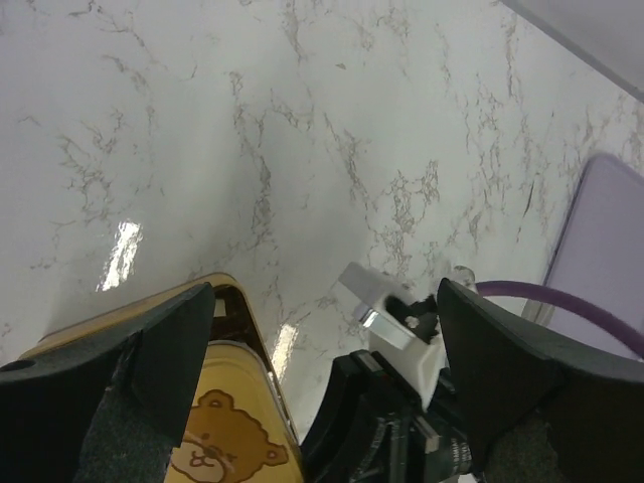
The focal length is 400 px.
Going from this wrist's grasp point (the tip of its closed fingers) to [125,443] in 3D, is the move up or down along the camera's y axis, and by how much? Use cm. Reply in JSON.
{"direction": "down", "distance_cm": 2.5}

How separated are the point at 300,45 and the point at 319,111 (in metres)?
0.067

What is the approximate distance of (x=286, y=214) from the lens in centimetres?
40.2

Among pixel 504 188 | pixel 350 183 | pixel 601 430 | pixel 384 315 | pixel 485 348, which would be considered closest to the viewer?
pixel 601 430

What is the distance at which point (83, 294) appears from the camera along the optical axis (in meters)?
0.343

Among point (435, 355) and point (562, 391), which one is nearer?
point (562, 391)

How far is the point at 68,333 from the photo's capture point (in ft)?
1.028

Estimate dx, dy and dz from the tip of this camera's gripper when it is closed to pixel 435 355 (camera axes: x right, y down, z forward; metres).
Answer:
(0.057, 0.039, 0.052)

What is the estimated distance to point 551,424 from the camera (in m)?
0.074

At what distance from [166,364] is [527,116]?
1.759 feet

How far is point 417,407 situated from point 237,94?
0.318 metres

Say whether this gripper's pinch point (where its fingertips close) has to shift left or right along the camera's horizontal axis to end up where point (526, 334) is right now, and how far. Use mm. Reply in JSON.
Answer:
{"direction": "right", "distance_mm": 49}

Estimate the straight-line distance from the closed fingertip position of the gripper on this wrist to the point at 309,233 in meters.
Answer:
0.264

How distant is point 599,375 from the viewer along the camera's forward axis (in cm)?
6.3

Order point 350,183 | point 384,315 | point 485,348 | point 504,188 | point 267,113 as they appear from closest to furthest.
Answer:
point 485,348
point 384,315
point 267,113
point 350,183
point 504,188

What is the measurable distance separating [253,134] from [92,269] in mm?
192

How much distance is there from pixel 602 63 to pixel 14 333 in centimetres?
76.2

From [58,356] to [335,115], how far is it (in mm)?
374

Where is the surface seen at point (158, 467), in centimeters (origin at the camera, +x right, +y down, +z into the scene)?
(-4.4, 5.8, 10.2)

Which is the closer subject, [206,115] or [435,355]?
[435,355]

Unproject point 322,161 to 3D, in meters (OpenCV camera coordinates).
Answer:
(-0.005, -0.085, 0.412)

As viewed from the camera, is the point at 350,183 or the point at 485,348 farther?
the point at 350,183

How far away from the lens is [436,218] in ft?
1.521

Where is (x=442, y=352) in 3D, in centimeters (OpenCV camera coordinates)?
(5.9, 5.6, 20.2)

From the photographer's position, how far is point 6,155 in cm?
31.9

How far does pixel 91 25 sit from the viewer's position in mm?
334

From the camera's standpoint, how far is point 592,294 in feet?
1.830
